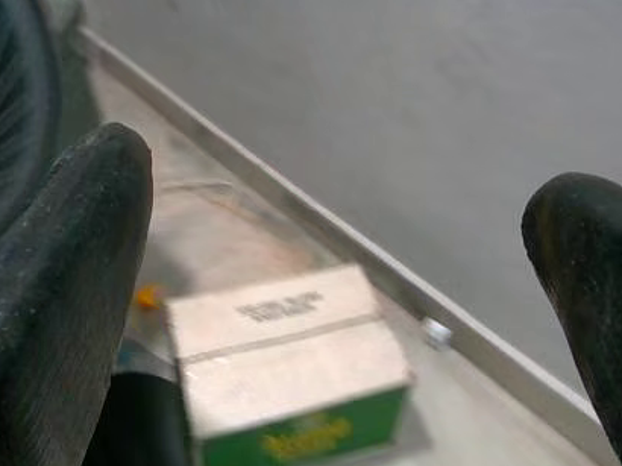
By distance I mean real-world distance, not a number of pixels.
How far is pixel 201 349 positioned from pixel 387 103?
39.9 centimetres

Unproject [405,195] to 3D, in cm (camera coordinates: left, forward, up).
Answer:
(-13.6, 87.8, 5.5)

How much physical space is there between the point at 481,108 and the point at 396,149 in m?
0.167

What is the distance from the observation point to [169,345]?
3.220 feet

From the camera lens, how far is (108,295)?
0.253ft

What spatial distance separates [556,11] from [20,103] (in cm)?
48.0

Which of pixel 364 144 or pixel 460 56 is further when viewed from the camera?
pixel 364 144

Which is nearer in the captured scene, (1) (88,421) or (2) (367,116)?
(1) (88,421)

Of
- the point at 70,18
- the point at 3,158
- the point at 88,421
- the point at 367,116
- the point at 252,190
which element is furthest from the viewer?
the point at 252,190

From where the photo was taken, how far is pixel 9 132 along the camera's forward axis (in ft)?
1.081

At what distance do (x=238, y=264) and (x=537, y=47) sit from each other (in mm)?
645

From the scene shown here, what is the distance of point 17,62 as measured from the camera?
313 mm

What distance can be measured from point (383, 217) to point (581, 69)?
0.419 metres

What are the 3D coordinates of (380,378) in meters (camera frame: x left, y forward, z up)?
(-0.085, 0.774, -0.177)

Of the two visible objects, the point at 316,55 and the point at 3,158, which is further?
the point at 316,55

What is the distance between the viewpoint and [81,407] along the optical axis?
0.240 ft

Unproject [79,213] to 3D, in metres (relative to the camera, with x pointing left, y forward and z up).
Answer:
(0.027, 0.072, 0.002)

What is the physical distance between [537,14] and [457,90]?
14.5cm

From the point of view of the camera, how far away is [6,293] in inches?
2.40

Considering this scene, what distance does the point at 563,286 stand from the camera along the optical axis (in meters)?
0.090

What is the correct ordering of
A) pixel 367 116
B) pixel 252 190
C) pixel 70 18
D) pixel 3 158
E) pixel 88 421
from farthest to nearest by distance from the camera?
1. pixel 252 190
2. pixel 367 116
3. pixel 70 18
4. pixel 3 158
5. pixel 88 421

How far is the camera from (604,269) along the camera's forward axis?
3.08 inches

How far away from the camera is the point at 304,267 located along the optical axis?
1.077 m
